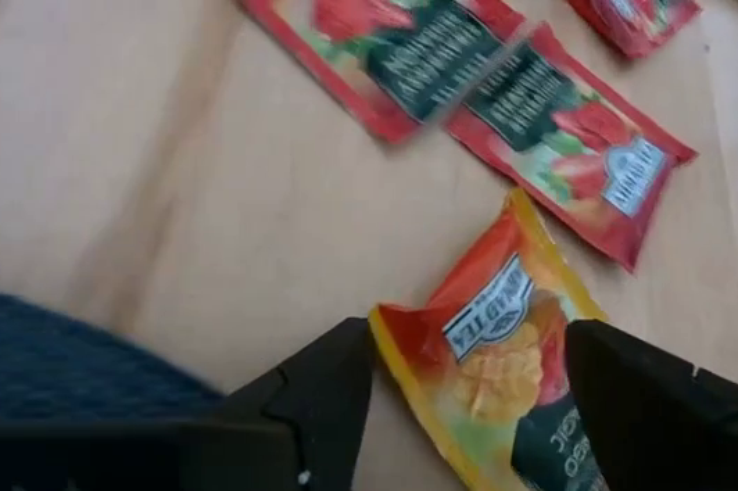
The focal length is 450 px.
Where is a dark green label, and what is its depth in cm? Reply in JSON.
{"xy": [526, 90], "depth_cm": 15.1}
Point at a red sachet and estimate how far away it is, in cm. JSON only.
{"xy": [544, 122], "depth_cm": 14.9}
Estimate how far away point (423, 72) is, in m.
0.132
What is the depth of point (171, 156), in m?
0.106
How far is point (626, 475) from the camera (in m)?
0.079
